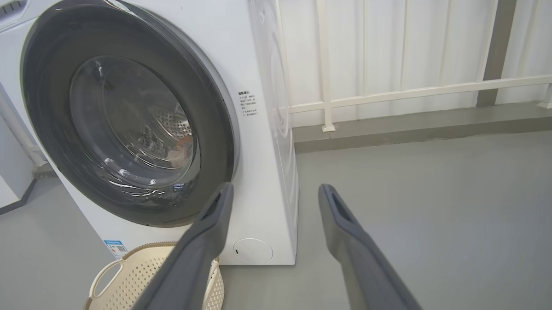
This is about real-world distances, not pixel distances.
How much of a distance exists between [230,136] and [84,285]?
722 millimetres

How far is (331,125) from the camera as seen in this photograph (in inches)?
43.66

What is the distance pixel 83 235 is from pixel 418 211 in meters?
1.25

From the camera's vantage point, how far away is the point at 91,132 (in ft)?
1.63

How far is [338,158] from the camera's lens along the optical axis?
3.536 ft

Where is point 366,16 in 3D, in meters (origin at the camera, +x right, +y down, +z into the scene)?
(0.388, -0.595, 0.958)

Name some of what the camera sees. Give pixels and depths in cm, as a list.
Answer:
- white railing (411,90): 107.7 cm

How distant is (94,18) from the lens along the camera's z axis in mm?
337

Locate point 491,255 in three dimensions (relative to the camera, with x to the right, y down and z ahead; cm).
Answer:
(51.7, 24.1, 53.6)

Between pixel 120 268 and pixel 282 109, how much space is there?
0.58 metres

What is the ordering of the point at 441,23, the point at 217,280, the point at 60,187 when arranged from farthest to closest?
the point at 60,187, the point at 441,23, the point at 217,280

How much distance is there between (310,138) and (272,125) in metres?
0.67

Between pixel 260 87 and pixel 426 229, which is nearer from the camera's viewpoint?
pixel 260 87

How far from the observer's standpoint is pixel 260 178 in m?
0.47

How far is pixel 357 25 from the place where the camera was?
3.258ft

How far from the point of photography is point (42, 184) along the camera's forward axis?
1411 mm

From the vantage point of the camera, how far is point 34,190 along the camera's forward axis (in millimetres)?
1357

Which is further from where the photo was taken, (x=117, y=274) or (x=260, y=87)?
(x=117, y=274)
